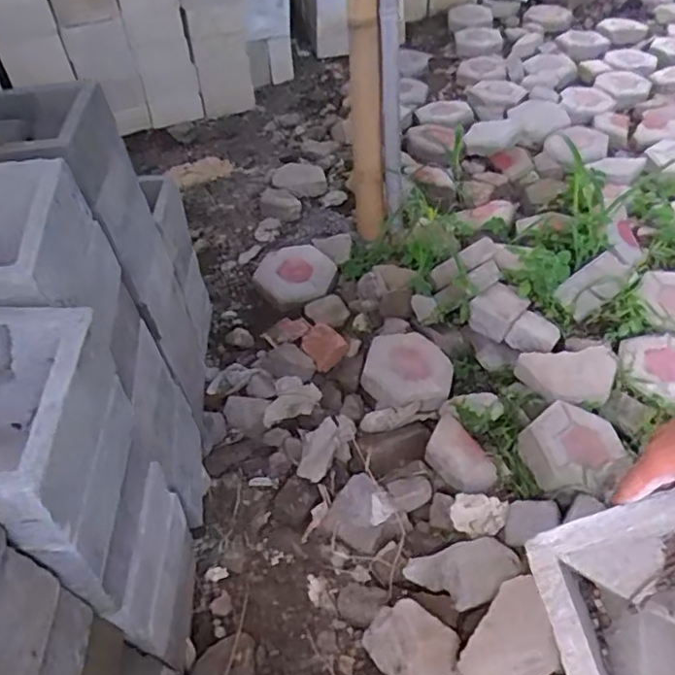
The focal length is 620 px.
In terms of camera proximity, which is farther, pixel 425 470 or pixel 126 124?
pixel 126 124

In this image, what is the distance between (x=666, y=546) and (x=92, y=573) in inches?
20.66

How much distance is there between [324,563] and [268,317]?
638 millimetres

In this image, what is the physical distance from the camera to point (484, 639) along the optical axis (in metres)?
0.946

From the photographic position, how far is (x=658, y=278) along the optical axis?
5.278 feet

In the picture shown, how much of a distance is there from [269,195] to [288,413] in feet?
2.513

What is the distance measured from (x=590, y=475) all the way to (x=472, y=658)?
42.7cm

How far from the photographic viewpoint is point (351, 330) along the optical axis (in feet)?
4.922

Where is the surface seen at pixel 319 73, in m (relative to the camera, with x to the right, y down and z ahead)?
(-0.080, -1.158, 2.703)

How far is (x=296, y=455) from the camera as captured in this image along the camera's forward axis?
4.263 feet

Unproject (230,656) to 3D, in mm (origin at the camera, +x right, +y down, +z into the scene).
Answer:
(-174, 518, 1007)

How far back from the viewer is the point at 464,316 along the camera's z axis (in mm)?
1476

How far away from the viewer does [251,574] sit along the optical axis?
1.111 metres

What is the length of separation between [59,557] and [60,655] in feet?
0.356

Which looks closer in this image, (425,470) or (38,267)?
(38,267)

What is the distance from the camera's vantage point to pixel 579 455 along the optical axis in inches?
47.71

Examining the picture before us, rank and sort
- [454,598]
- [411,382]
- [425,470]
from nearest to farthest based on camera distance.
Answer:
[454,598] < [425,470] < [411,382]

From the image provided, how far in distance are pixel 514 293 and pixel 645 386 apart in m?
0.375

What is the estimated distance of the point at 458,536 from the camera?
3.760 feet

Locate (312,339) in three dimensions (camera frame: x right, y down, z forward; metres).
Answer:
(-0.058, 0.004, 1.427)

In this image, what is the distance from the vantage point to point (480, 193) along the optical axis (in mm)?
1926

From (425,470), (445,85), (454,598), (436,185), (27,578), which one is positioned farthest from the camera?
(445,85)

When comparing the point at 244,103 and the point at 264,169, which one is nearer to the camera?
the point at 264,169
